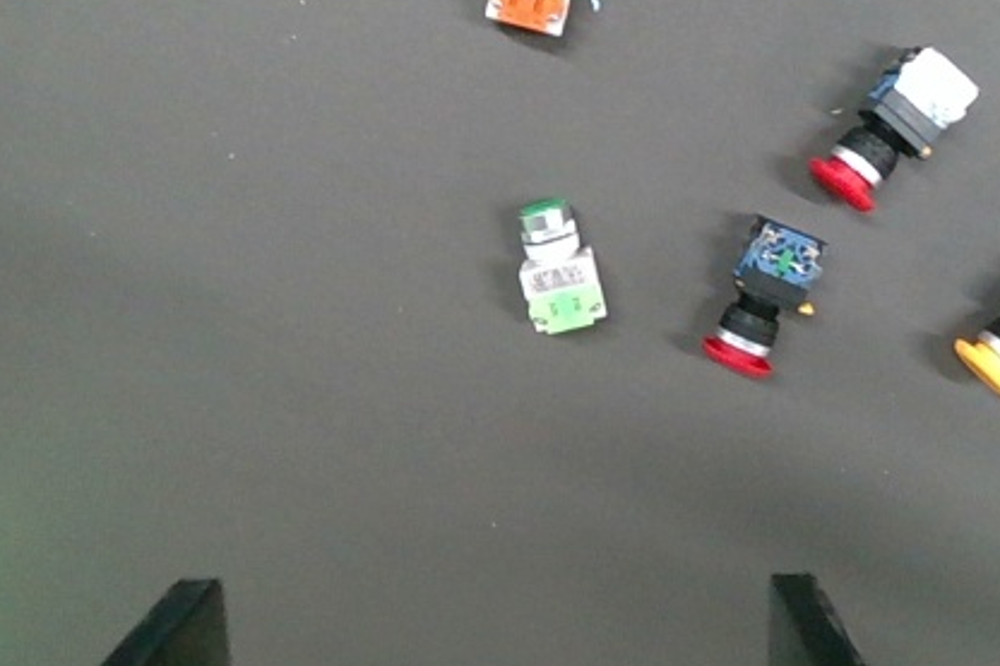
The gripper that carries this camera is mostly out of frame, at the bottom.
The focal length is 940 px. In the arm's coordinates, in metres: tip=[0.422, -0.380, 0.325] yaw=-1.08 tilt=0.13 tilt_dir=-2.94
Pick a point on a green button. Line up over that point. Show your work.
Green button: at (558, 275)
Going straight down, the gripper lands at: (562, 279)
Offset right in the image: about -0.002 m
Offset up in the image: about 0.002 m
Image right, in the arm's axes = (cos(yaw), sin(yaw)) = (cos(-1.08), sin(-1.08)) = (0.471, -0.882)
Image up, in the arm's axes = (-sin(yaw), cos(yaw)) = (0.882, 0.471)
Move = offset right * image right + offset up * image up = -0.002 * (0.471, -0.882) + 0.002 * (0.882, 0.471) = (0.001, 0.003) m
Goal = tip + move = (0.422, -0.380) + (0.001, 0.003) = (0.423, -0.377) m
Distance to move = sqrt(0.001^2 + 0.003^2) = 0.003 m
Already lined up (within 0.02 m)? 0.003 < 0.02, so yes
